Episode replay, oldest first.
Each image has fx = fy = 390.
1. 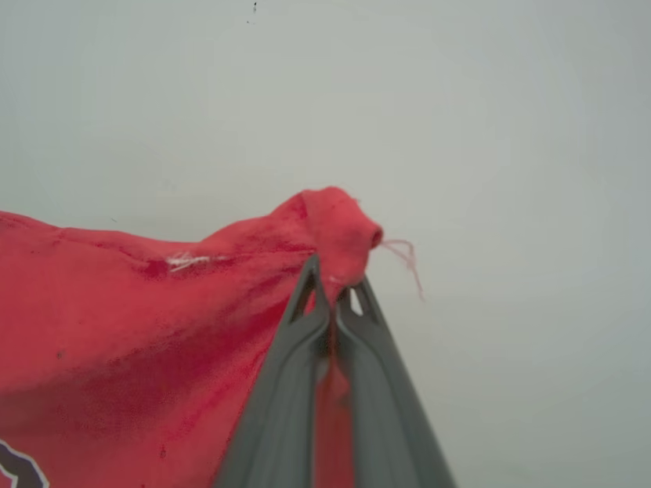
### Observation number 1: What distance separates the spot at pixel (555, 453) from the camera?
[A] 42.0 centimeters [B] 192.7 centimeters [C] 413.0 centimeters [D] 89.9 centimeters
[A] 42.0 centimeters

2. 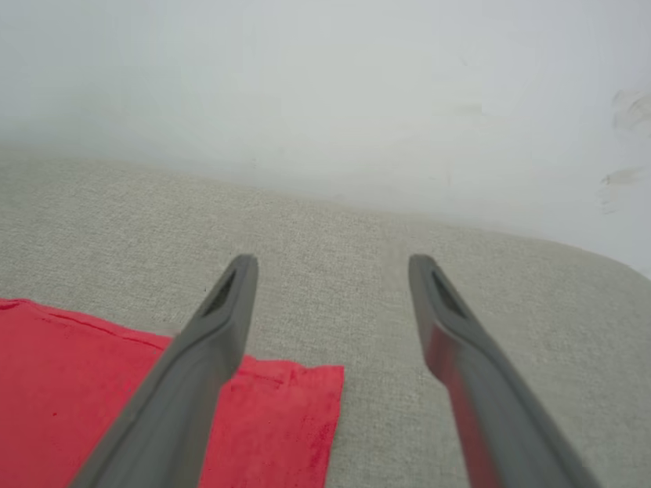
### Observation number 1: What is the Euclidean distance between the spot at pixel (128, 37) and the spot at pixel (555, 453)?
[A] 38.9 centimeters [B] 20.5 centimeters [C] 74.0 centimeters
[C] 74.0 centimeters

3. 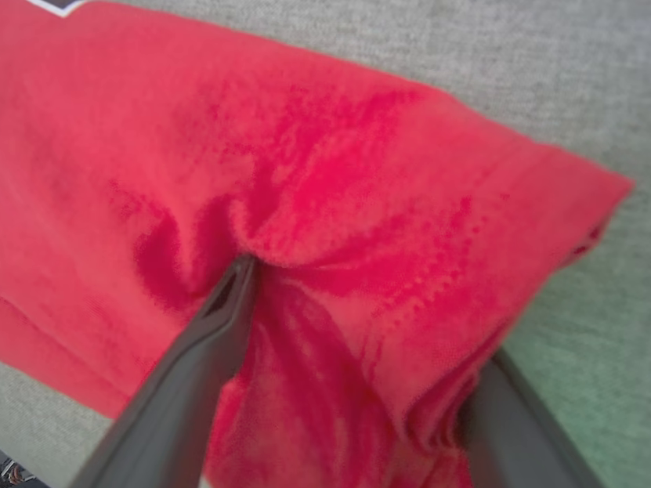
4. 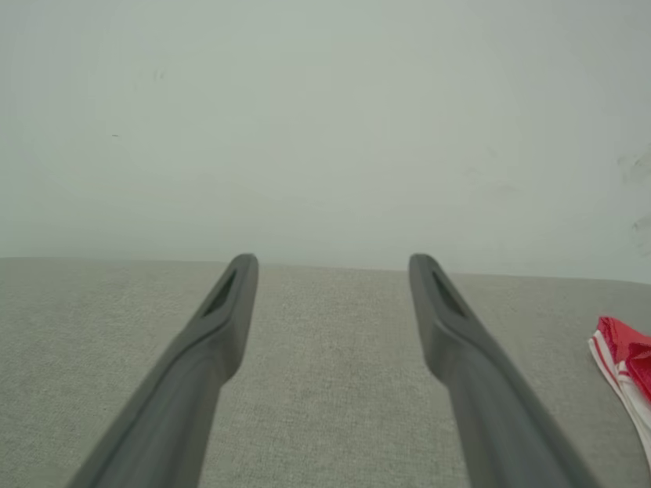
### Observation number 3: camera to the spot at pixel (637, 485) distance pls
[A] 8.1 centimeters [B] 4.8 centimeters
[A] 8.1 centimeters

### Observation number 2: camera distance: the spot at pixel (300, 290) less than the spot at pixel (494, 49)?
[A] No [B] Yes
[B] Yes

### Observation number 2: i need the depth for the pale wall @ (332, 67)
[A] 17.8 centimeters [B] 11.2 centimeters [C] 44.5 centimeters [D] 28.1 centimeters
[C] 44.5 centimeters

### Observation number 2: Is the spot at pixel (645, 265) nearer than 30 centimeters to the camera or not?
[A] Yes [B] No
[B] No

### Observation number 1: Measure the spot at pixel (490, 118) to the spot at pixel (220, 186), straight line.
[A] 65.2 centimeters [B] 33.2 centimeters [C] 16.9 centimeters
[B] 33.2 centimeters

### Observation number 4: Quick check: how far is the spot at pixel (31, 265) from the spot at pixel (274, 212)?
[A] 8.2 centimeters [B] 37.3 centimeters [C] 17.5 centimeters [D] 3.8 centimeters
[B] 37.3 centimeters

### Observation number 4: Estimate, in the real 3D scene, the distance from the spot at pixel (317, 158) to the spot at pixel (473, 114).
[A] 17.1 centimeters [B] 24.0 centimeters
[B] 24.0 centimeters

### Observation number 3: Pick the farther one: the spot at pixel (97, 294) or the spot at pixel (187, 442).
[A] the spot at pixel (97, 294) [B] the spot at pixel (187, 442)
[A] the spot at pixel (97, 294)

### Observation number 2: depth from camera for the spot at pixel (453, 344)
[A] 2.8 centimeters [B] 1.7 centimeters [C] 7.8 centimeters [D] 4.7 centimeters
[C] 7.8 centimeters

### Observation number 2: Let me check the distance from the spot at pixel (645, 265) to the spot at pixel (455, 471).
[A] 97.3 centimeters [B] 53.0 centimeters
[B] 53.0 centimeters

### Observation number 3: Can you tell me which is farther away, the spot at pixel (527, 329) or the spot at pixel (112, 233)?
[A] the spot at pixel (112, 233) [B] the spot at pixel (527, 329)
[A] the spot at pixel (112, 233)

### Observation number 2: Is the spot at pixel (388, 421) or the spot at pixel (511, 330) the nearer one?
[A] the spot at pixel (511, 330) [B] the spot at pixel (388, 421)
[B] the spot at pixel (388, 421)

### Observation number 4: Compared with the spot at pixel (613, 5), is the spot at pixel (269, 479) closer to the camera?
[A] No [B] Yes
[B] Yes

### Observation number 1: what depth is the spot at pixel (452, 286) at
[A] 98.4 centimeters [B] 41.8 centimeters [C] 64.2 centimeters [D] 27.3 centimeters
[B] 41.8 centimeters

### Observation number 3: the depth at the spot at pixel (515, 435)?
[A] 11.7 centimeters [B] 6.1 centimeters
[B] 6.1 centimeters

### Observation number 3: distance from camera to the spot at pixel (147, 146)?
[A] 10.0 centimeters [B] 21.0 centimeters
[A] 10.0 centimeters

